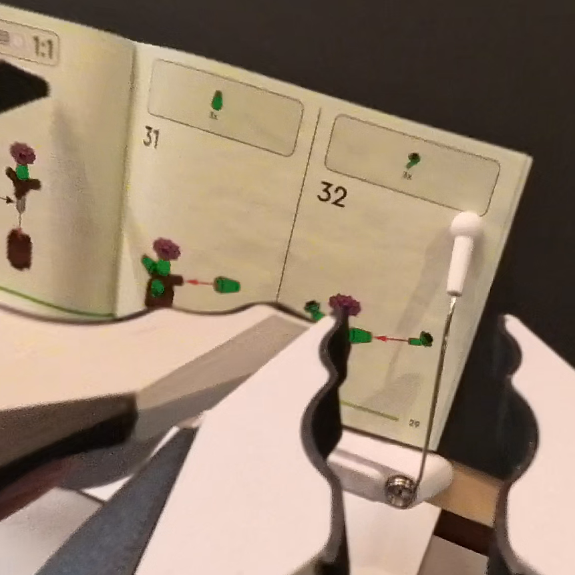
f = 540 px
camera-to-point <159, 3> distance (m): 0.198
range point <467, 18> to point <398, 234> (m): 0.063
point <41, 481> camera depth (m): 0.127
point <328, 242> observed depth (m): 0.183
camera range to point <398, 234> (m): 0.174
camera-to-point <467, 18> distance (m): 0.157
